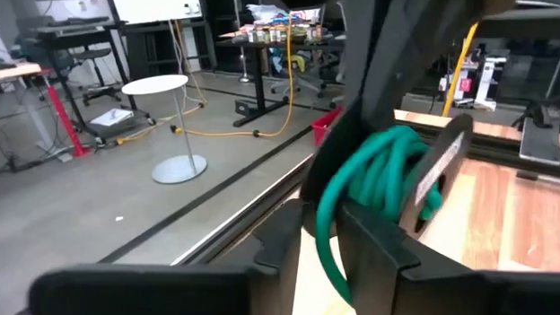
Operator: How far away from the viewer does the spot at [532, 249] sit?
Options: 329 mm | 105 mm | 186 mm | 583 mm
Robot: 329 mm
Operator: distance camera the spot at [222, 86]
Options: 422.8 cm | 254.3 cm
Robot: 422.8 cm
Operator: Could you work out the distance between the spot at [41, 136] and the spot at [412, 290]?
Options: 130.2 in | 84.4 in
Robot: 130.2 in
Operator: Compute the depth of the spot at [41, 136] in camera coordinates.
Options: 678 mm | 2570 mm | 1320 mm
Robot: 2570 mm
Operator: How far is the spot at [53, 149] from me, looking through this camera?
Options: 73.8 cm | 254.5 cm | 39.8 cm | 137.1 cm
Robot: 254.5 cm
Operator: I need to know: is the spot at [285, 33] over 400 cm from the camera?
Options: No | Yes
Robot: No
